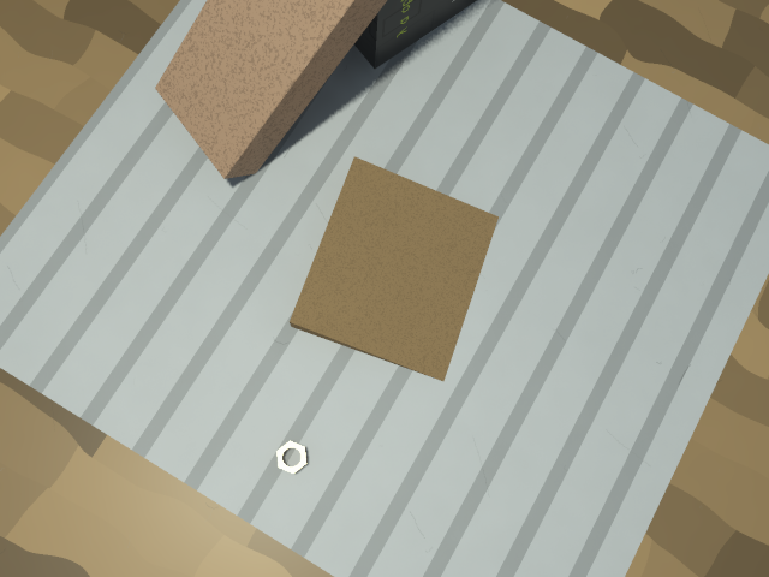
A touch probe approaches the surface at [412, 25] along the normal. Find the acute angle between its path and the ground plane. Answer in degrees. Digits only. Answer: 0
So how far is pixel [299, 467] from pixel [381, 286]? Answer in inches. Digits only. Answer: 4.5
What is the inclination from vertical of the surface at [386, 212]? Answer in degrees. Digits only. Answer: 81
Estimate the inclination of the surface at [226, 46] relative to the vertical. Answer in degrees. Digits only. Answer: 46
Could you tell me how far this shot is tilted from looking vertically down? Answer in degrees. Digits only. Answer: 14
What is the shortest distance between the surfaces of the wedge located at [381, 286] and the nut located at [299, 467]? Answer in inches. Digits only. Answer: 2.5
